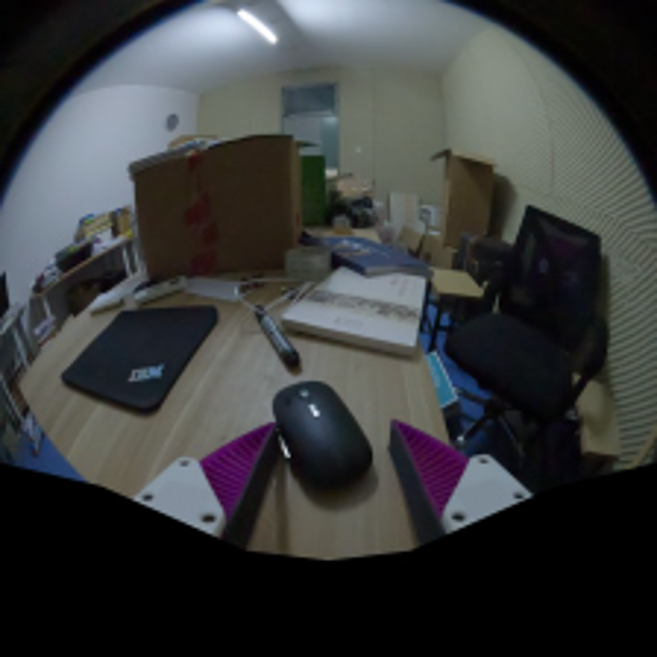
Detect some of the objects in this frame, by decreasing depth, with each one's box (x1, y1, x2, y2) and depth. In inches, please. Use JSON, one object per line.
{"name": "brown cardboard box", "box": [419, 232, 458, 270], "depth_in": 82.9}
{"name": "brown cardboard box", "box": [431, 150, 496, 249], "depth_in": 58.5}
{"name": "green box", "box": [302, 155, 326, 226], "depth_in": 34.5}
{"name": "blue book", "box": [299, 232, 431, 279], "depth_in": 21.2}
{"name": "brown cardboard box", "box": [135, 135, 302, 279], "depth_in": 18.7}
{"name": "white book", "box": [282, 267, 425, 355], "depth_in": 13.5}
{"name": "black mouse pad", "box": [62, 305, 217, 411], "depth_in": 10.9}
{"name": "black computer mouse", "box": [273, 381, 372, 490], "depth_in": 6.1}

